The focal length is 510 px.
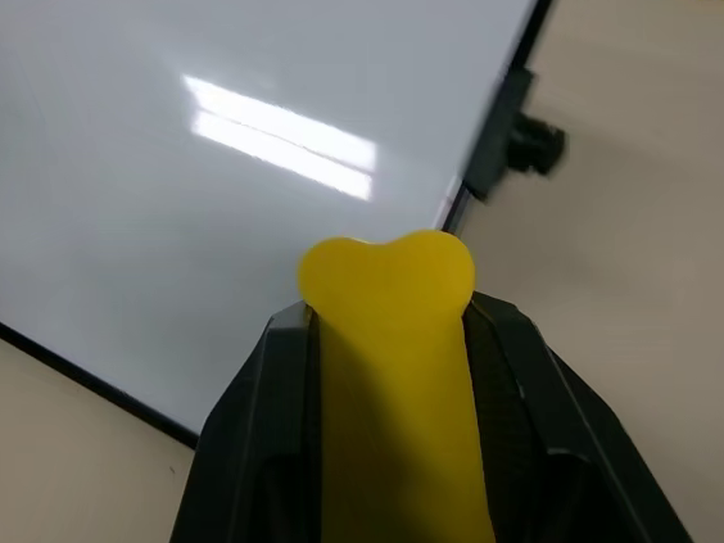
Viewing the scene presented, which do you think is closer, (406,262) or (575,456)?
(575,456)

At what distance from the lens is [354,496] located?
81 mm

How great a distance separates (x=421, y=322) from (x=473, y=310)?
1.0 cm

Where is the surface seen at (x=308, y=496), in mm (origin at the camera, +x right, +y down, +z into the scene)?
(-7, 29, 64)

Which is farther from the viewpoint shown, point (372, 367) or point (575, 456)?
point (372, 367)

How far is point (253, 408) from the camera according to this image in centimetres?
6.7

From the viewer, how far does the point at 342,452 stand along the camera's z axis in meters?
0.083

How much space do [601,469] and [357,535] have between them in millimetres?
38

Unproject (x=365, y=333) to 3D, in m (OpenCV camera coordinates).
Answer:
(0.001, 0.011, 0.088)

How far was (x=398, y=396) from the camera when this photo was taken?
0.085 m

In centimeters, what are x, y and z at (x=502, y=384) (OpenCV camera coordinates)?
(2.0, 1.6, 7.5)

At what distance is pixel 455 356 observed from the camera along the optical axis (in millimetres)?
87

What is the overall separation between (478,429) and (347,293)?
31mm

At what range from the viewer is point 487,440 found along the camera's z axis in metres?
0.080

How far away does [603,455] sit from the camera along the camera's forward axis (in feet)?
0.208

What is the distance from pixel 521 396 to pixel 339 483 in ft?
0.108

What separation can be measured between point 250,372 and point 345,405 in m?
0.020

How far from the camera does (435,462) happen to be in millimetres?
82

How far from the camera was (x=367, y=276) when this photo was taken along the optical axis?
9.1 cm
